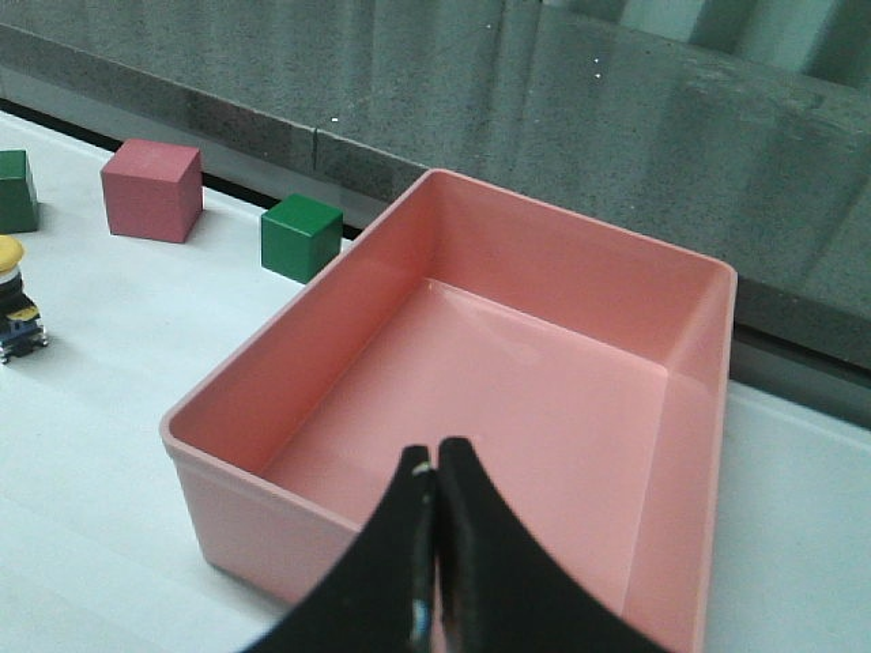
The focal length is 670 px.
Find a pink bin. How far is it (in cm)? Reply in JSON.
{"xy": [534, 329], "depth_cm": 54.9}
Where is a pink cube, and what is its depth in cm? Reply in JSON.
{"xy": [153, 180], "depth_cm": 53.5}
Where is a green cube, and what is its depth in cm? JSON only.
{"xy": [301, 230], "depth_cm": 52.9}
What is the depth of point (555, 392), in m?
0.49
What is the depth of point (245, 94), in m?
0.60
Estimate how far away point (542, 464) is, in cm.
43.9
